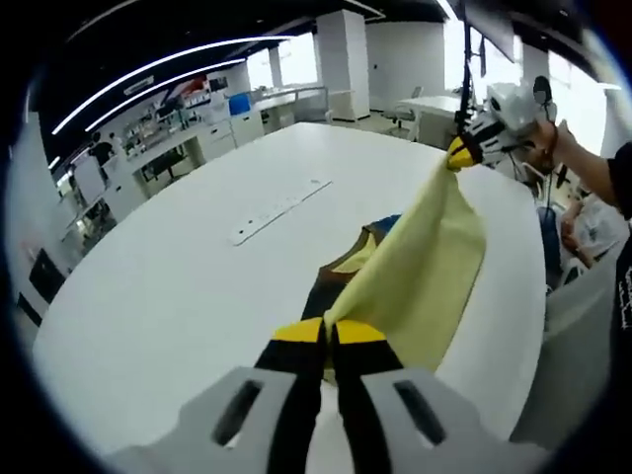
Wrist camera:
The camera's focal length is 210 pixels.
Report the point-to-point distance between the surface at column 393, row 259 and the surface at column 286, row 189.
=> 42.0 cm.
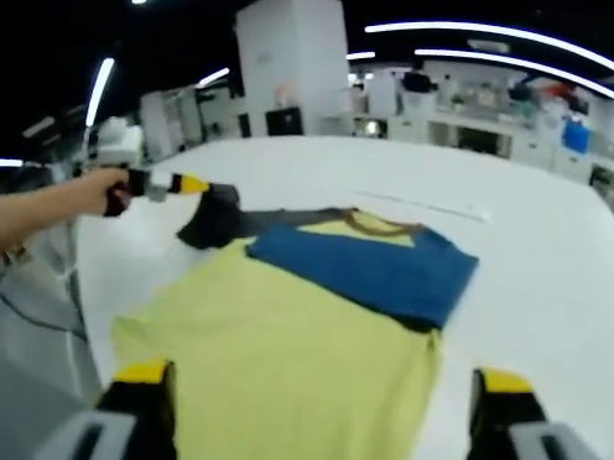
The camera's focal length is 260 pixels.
Report the point-to-point distance between the garment at column 295, row 360 and the blue sleeve at column 369, row 267.
=> 15.3 cm.
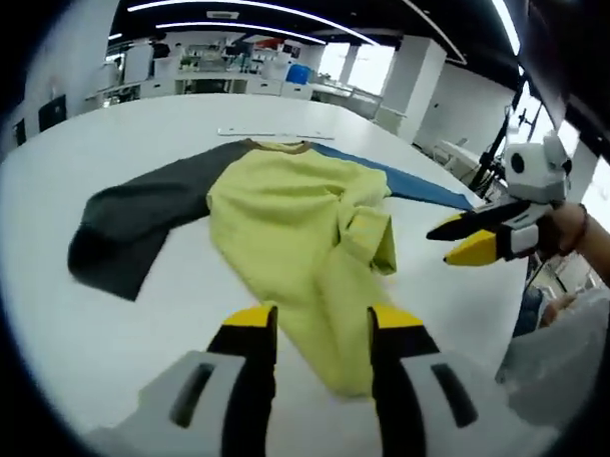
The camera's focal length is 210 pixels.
Report the point-to-point distance between the surface at column 254, row 300 and the surface at column 445, row 171.
=> 77.4 cm.
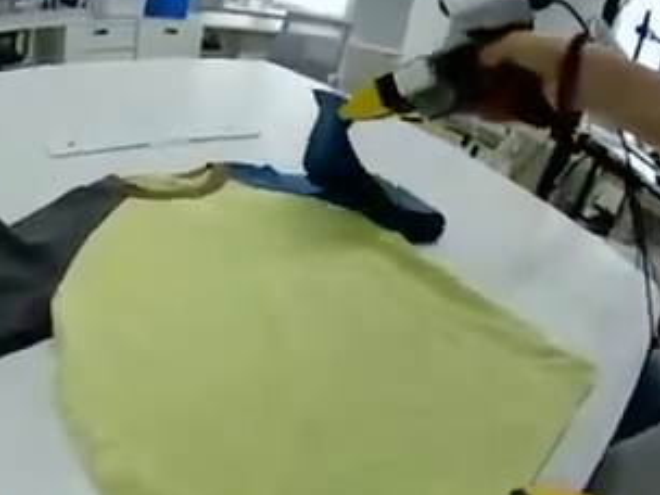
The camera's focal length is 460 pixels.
Report the point-to-point distance between the garment at column 289, row 381 and the blue sleeve at column 365, row 185.
=> 26.2 cm.
